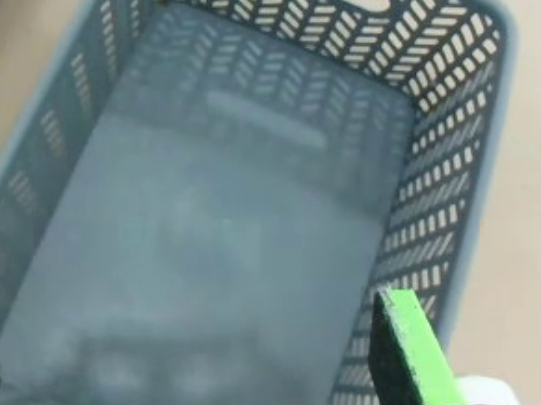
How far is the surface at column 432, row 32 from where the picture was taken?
402 millimetres
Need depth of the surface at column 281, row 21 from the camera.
442 millimetres
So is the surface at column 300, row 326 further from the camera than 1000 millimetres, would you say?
no
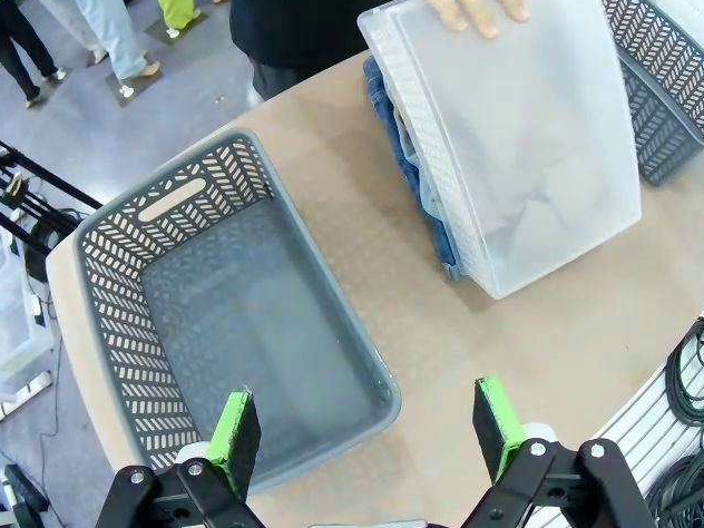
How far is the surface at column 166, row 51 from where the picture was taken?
1871 millimetres
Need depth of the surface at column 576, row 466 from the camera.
84 millimetres
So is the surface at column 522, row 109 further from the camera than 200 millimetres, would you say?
yes
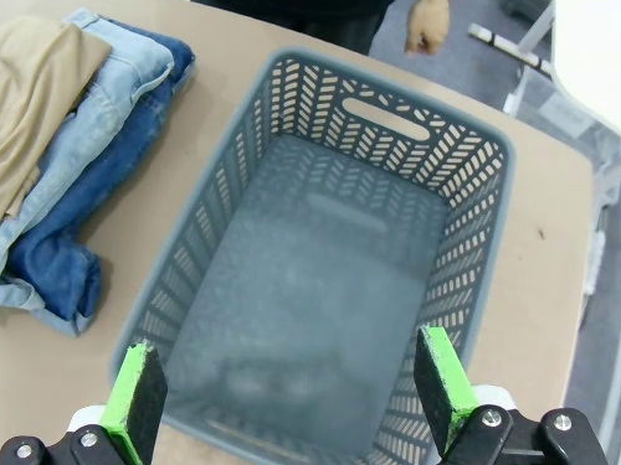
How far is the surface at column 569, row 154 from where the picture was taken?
515 millimetres
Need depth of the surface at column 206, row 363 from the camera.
384 millimetres
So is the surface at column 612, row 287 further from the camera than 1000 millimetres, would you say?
yes
